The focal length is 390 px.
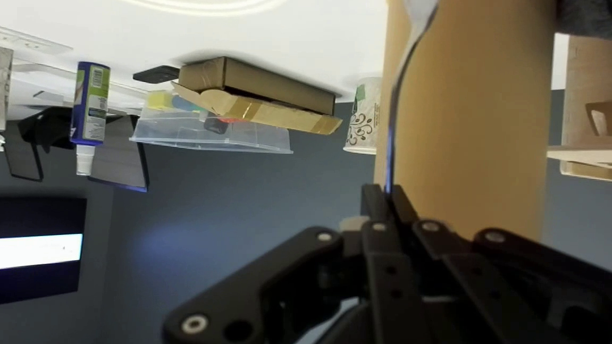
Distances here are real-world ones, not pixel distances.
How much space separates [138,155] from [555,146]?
1.36 meters

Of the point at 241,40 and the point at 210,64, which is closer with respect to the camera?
the point at 241,40

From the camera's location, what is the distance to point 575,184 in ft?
4.25

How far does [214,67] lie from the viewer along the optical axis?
0.56 m

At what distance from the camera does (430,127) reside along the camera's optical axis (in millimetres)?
191

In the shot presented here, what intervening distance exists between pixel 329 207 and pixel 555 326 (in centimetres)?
176.5

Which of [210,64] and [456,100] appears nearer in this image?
[456,100]

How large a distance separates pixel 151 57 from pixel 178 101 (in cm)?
24.8

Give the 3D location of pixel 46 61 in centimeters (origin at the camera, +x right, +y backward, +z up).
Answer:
(-44.8, -67.4, 19.0)

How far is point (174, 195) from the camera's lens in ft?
8.31

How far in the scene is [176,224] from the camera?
2507 millimetres

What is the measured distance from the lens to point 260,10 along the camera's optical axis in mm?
340

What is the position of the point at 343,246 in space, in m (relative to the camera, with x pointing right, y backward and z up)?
(0.012, -0.123, -0.023)

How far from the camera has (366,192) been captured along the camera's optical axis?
6.25 inches

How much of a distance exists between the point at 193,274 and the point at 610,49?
2393 millimetres

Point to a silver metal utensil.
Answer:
[401, 74]

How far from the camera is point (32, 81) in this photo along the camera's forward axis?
821 mm

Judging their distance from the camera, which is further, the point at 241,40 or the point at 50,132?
the point at 50,132
